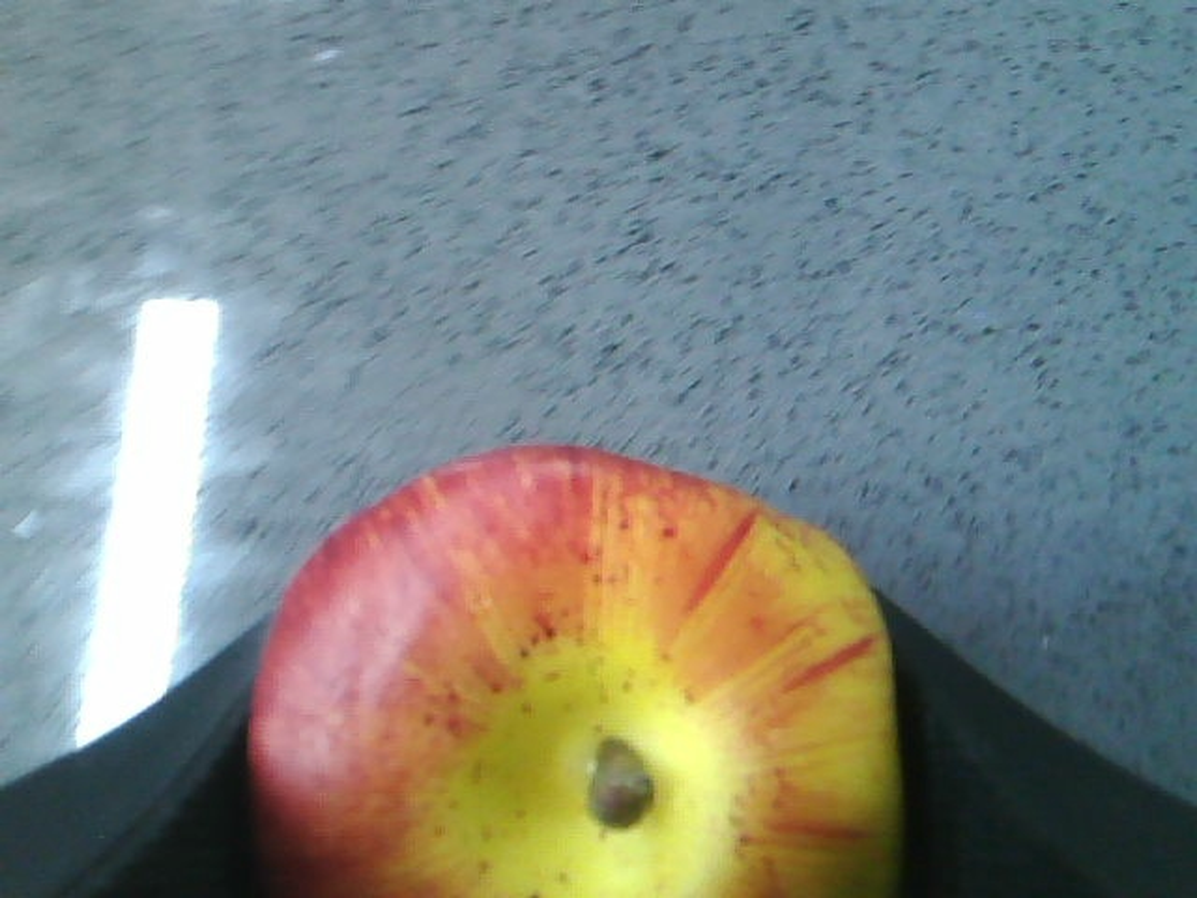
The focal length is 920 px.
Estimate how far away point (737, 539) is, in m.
0.095
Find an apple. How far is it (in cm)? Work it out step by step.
Position in the image: (567, 672)
Opposite edges: (260, 671), (891, 671)
Apparent size = 891 − 260 = 631 px
Physical size ≈ 6.4 cm
Depth = focal length × physical size / apparent size = 920 × 6.4 / 631 = 9.3 cm
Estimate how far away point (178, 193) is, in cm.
22.0
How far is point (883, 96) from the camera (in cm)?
21.6
